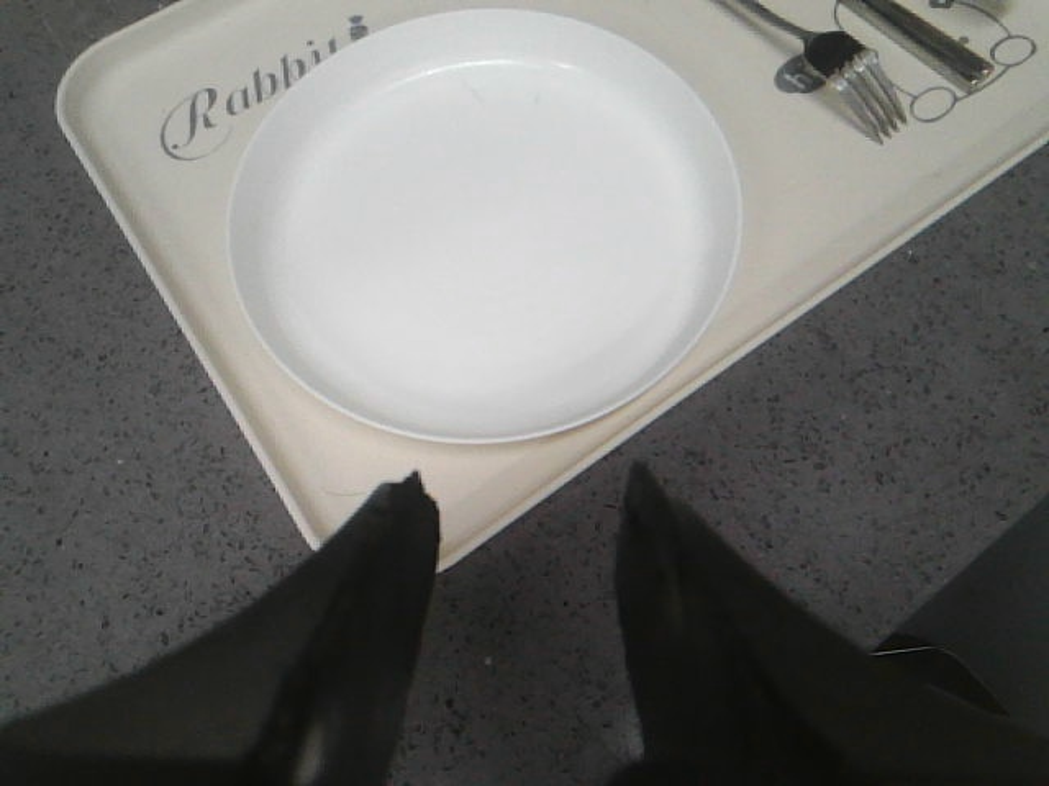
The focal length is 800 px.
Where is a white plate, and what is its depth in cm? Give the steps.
Location: (485, 208)
Opposite edges: (230, 225), (740, 225)
Size in pixels = 740 - 230 = 510 px
Physical size ≈ 18.4 cm
Distance = focal length × physical size / size in pixels = 800 × 18.4 / 510 = 28.9 cm
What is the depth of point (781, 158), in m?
0.319
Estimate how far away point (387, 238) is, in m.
0.307
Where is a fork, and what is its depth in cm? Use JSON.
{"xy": [849, 66], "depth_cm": 32.2}
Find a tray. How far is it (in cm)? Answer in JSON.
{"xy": [161, 105], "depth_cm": 34.0}
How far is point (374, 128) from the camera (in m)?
0.329
